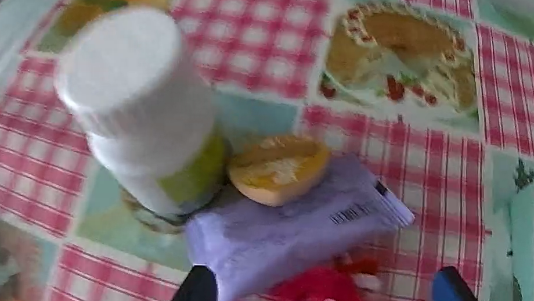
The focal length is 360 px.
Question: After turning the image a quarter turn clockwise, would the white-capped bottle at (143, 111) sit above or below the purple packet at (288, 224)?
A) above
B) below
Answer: A

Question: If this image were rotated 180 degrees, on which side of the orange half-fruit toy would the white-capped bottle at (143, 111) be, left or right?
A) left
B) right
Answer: B

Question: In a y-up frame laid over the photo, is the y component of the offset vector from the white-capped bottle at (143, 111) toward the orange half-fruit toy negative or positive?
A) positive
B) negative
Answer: B

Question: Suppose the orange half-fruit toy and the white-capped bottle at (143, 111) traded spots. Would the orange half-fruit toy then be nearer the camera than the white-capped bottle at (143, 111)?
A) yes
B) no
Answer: A

